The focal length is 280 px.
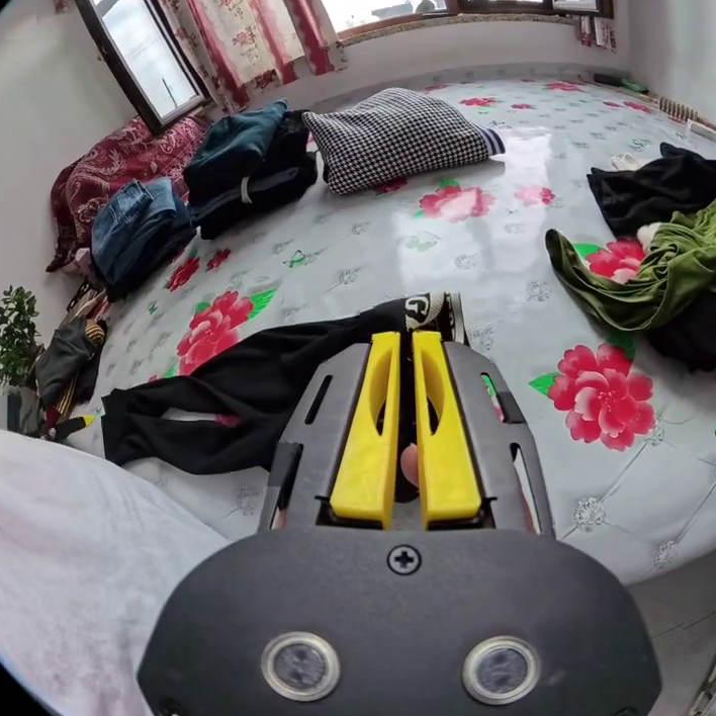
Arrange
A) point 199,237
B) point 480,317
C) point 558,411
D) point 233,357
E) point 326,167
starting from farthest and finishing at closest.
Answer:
point 199,237 → point 326,167 → point 233,357 → point 480,317 → point 558,411

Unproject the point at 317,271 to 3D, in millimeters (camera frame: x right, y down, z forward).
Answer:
(-77, -157, 505)

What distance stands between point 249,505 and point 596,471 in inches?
15.96

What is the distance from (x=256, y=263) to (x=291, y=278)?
148 millimetres

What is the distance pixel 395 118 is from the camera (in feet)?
1.631

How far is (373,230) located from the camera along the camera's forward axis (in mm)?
512

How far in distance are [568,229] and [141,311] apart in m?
1.132

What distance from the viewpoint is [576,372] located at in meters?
0.266

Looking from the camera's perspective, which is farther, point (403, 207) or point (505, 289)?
point (403, 207)

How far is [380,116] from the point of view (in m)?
0.510

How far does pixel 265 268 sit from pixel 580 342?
0.587 meters

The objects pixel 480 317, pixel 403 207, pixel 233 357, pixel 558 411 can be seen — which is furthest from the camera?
pixel 403 207

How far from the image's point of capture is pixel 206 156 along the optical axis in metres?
0.593

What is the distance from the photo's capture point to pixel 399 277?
16.77 inches

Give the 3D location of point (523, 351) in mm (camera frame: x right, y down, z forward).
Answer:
(198, -6, 303)

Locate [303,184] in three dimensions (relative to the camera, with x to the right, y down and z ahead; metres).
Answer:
(-0.162, -0.476, 0.696)

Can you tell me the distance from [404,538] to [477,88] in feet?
5.317

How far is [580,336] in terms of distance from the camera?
281mm

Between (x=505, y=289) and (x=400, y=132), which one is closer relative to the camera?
(x=505, y=289)

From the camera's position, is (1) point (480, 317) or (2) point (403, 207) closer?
(1) point (480, 317)

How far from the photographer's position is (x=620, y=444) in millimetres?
211

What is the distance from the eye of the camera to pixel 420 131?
0.490m

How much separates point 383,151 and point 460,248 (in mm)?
318
